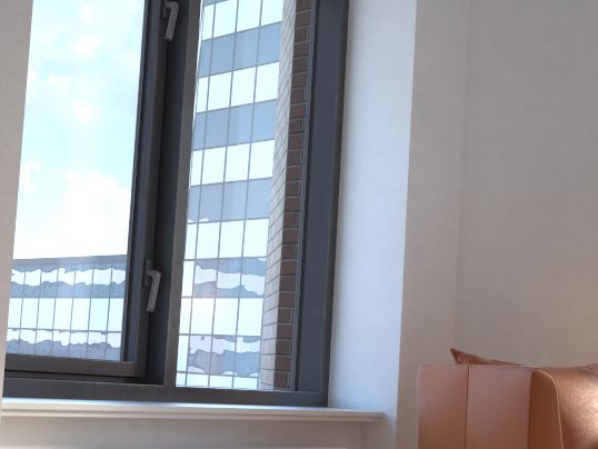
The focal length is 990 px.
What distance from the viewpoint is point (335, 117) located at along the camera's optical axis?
14.3 feet

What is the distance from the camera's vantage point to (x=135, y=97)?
11.7 feet

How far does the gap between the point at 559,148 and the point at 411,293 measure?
105 centimetres

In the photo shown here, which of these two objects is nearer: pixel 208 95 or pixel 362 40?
pixel 208 95

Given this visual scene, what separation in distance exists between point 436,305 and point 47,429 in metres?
2.03

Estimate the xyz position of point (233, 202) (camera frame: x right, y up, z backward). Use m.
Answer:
(-0.26, 0.09, -3.99)

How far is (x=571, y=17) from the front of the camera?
4.72 m

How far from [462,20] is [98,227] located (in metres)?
2.08

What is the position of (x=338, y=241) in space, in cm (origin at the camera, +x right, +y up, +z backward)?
(17, -8, -432)

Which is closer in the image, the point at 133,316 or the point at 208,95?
the point at 133,316

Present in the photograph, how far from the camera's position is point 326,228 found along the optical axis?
4.31m

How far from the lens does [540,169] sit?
15.1ft

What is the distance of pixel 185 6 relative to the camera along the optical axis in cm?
367

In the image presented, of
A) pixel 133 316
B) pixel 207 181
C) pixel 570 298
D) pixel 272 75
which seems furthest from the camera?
pixel 570 298

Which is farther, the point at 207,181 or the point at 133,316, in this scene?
the point at 207,181

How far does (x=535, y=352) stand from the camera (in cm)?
446

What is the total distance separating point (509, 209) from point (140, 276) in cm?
185

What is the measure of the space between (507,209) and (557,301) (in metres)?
0.46

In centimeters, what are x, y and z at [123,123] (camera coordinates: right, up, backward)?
(-63, 36, -353)

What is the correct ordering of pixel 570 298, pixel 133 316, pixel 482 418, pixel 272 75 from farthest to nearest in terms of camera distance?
pixel 570 298 > pixel 272 75 > pixel 133 316 > pixel 482 418

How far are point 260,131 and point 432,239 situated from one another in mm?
873

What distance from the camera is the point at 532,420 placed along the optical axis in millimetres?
3005

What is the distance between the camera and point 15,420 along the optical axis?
2.69 m
